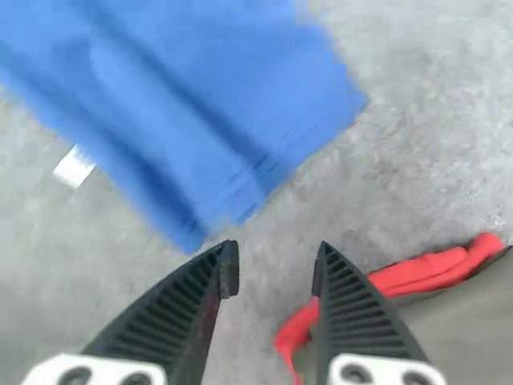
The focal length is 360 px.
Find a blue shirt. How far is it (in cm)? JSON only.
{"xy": [177, 105], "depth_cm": 19.8}
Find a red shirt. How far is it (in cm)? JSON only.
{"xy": [401, 281], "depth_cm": 24.8}
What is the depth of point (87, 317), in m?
0.22
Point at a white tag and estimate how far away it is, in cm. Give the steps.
Location: (74, 166)
Edges: (61, 181), (85, 157)
Size in pixels = √((85 - 61)² + (181 - 157)²) = 34 px
Actual size ≈ 1.9 cm
Distance from the camera = focal length × actual size / size in pixels = 360 × 1.9 / 34 = 20.1 cm
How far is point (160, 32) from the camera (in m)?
0.19
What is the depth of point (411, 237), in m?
0.26
